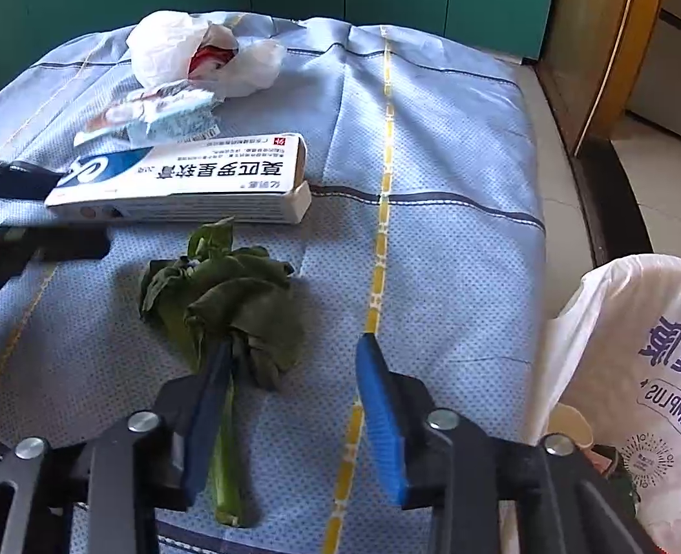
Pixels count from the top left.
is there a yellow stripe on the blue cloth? yes, there is
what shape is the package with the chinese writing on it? it's a long, thin rectangular box.
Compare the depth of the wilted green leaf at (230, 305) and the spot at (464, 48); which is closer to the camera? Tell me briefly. Pretty sure it's the wilted green leaf at (230, 305).
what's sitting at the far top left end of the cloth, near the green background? a crumpled white plastic bag
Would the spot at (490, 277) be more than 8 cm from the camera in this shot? Yep.
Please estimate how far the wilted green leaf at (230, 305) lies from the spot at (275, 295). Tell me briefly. I'd say 1.7 cm.
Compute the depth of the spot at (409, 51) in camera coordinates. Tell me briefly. Close to 30.2 cm.
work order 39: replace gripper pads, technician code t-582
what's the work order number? it's 39
